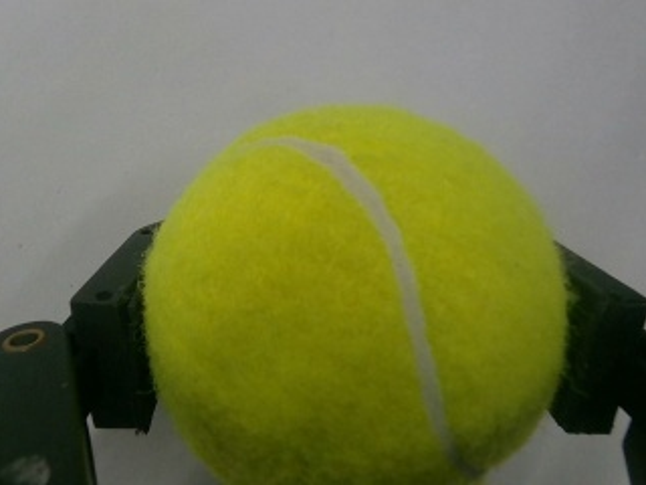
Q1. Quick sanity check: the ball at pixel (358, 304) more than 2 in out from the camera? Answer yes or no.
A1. no

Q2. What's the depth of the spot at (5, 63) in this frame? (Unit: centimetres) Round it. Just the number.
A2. 11

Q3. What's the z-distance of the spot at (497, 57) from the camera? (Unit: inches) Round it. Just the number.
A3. 6

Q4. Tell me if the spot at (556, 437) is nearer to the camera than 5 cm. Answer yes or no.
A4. no

